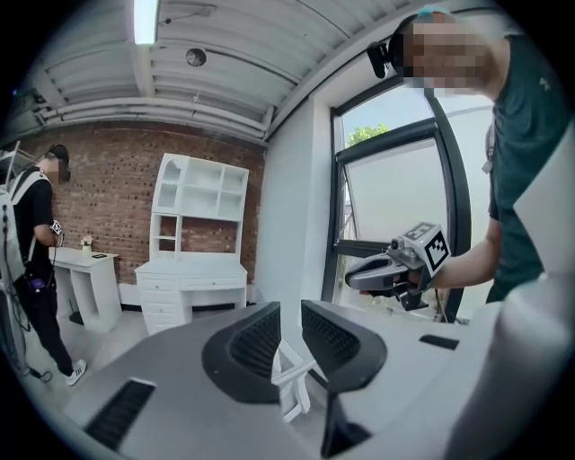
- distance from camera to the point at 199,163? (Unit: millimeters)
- approx. 1316 mm
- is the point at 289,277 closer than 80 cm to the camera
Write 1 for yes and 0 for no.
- 0
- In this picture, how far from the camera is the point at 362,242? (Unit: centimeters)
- approx. 90 cm
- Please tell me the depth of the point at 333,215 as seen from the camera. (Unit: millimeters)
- approx. 1113 mm
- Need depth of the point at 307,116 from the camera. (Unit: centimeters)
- approx. 111 cm
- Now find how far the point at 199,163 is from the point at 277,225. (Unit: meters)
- approx. 1.17 m
